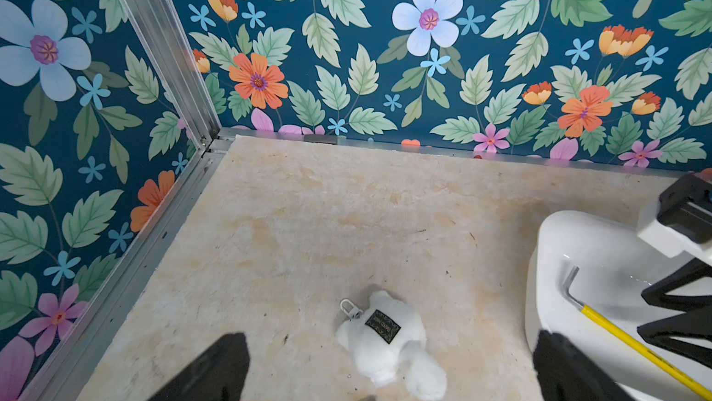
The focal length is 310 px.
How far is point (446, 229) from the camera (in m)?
0.405
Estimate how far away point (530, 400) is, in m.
0.282
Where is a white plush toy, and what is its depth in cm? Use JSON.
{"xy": [381, 357], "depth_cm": 26.5}
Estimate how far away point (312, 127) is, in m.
0.518
